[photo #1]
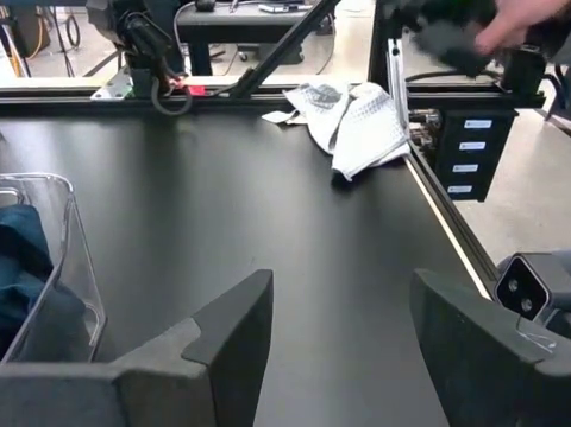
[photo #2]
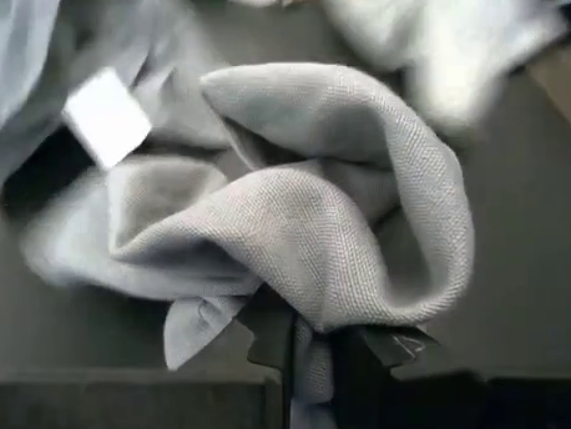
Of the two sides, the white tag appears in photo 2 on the left.
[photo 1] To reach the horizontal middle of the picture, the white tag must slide left.
